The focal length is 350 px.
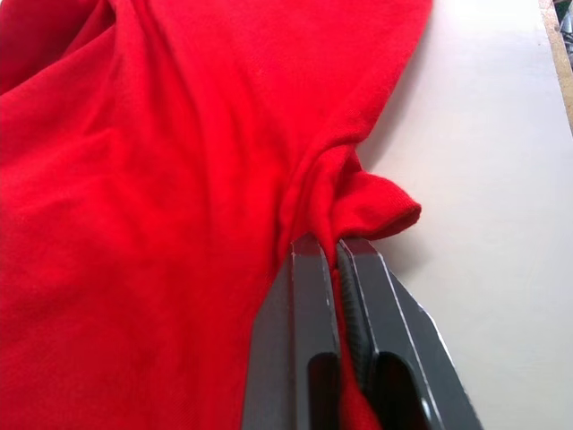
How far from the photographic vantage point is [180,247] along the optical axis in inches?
4.19

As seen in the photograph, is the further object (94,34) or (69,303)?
(94,34)

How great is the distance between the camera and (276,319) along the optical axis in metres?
0.064

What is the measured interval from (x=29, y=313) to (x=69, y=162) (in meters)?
0.057

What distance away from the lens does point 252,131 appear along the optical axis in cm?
12.6

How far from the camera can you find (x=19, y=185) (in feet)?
0.397

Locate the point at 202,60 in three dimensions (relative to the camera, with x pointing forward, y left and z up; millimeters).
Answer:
(148, 35, 65)

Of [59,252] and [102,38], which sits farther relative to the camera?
[102,38]

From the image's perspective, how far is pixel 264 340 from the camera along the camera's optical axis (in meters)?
0.060

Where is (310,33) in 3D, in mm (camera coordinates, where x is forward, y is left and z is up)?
(154, -11, 80)

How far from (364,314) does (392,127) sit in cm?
9.4

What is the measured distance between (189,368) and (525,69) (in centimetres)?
16.7

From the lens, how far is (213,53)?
0.495ft

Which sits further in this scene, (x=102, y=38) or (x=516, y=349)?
(x=102, y=38)

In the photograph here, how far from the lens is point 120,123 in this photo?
0.137 meters

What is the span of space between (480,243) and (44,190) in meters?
0.143

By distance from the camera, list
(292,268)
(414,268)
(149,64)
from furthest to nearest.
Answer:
1. (149,64)
2. (414,268)
3. (292,268)

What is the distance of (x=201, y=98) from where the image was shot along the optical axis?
0.135 metres

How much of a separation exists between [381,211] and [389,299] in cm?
2.9

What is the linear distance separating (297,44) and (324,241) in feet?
0.345

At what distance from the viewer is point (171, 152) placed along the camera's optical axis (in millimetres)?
129

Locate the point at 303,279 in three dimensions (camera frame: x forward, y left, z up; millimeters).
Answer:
(69, -3, -13)

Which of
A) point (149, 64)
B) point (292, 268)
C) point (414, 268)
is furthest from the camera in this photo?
point (149, 64)
